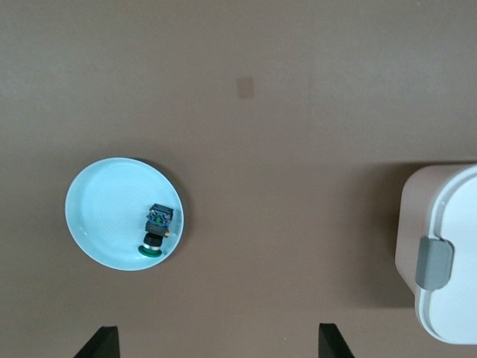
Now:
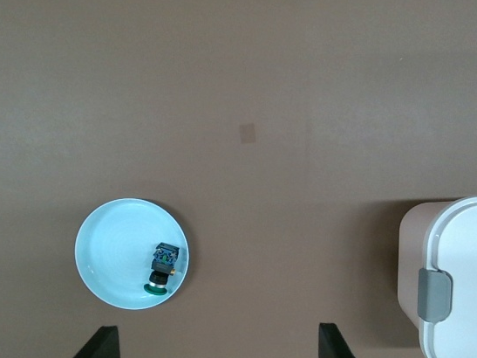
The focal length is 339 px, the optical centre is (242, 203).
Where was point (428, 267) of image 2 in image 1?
[430, 236]
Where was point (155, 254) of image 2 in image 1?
[149, 216]
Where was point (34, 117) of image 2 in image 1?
[10, 66]
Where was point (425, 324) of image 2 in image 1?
[423, 291]
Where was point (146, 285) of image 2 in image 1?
[141, 247]
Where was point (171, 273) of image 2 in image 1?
[165, 235]
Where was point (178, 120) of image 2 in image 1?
[169, 71]
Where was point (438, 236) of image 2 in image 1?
[443, 204]
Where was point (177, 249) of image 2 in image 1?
[171, 210]
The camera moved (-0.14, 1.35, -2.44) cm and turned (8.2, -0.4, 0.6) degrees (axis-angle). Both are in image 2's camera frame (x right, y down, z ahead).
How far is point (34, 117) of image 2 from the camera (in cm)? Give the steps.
In image 1: (10, 66)
Lens distortion: small
With the camera's turn undone = (10, 66) rotated by (-8.2, 0.4, -0.6) degrees = (23, 122)
Disparity in x = 23 − 34 = -11 px
Pixels from centre = 23 − 242 = -219 px
Depth = (focal length × move right − pixels from centre × move ahead) ÷ disparity = (339 × (-0.14) − (-219) × (-2.44)) ÷ (-11) = (-47.46 − 534.36) ÷ (-11) = -581.82 ÷ (-11) = 52.9 cm
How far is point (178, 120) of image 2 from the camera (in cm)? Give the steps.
In image 1: (169, 71)
Lens distortion: small
With the camera's turn undone = (169, 71) rotated by (-8.2, 0.4, -0.6) degrees = (174, 125)
Disparity in y = 125 − 120 = 5 px, too small to triangulate
Depth by eye ≈ 53.7 cm
